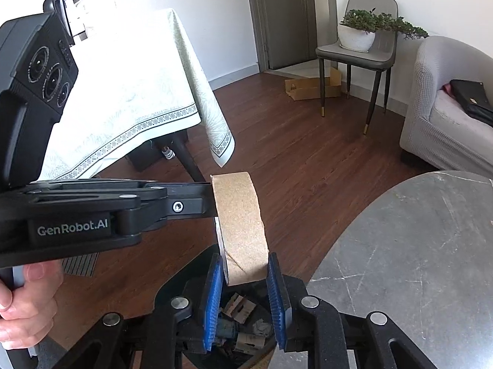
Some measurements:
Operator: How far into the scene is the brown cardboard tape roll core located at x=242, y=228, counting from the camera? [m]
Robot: 0.111 metres
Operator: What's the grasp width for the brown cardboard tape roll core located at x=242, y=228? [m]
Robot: 0.021 metres
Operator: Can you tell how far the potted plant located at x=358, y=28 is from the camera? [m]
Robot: 0.801 metres
